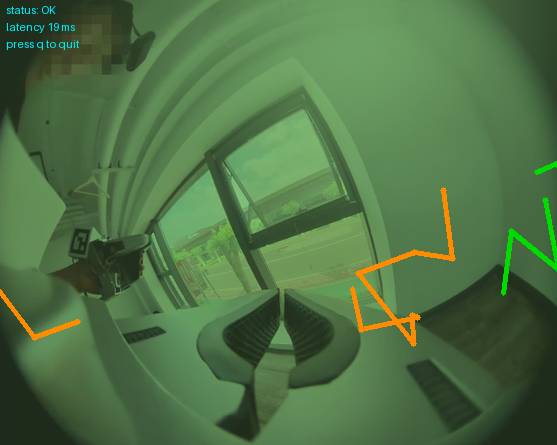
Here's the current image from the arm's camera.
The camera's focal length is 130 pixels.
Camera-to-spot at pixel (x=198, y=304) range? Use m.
Roughly 1.853 metres.
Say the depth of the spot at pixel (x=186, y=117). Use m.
Roughly 0.697 metres.
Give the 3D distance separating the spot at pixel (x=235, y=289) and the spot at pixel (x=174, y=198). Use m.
Roughly 1.368 metres.
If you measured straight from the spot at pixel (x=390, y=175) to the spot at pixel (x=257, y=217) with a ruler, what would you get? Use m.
Roughly 0.924 metres.
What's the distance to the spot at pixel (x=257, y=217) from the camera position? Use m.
Roughly 1.077 metres.
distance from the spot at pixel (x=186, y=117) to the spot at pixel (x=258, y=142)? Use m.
Roughly 0.605 metres.
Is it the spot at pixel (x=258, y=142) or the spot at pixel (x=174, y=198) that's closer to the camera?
The spot at pixel (x=258, y=142).
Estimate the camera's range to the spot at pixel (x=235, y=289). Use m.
Roughly 1.416 metres.
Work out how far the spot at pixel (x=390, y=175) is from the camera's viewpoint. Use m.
Roughly 0.425 metres.
